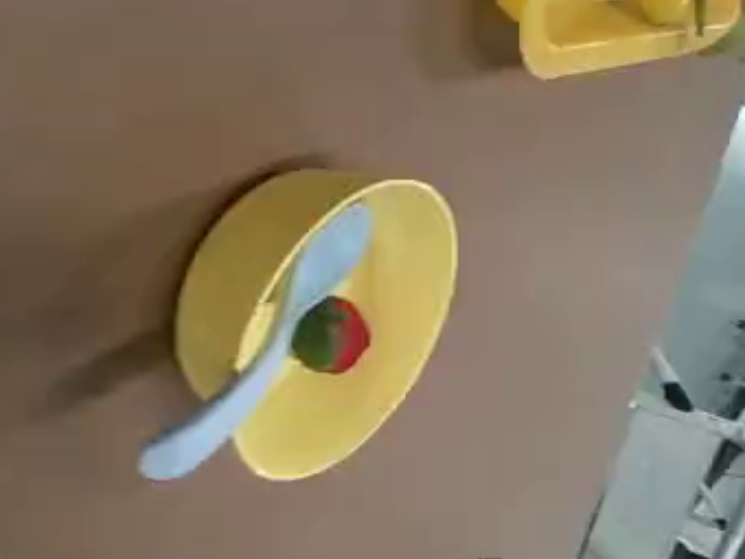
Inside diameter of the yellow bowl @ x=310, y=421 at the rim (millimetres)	112
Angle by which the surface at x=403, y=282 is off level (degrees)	71
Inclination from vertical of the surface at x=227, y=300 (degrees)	15
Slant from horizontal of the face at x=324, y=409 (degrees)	70
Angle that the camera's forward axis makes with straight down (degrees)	59
